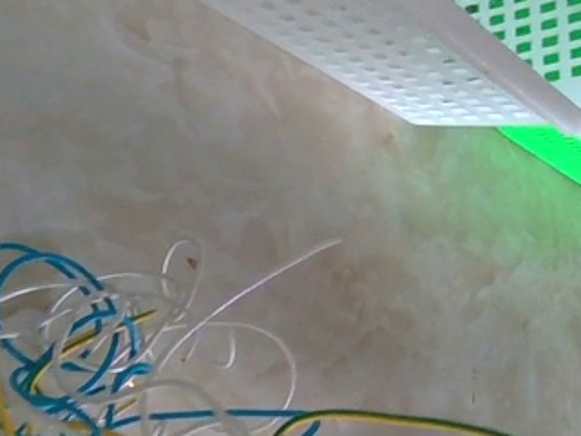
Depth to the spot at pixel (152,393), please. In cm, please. 25.0
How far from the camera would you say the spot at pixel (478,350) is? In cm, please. 40.8
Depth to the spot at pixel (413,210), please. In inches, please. 15.2
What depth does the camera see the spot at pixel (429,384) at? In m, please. 0.367
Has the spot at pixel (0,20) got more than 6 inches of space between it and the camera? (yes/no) Yes.
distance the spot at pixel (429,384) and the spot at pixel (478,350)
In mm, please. 57
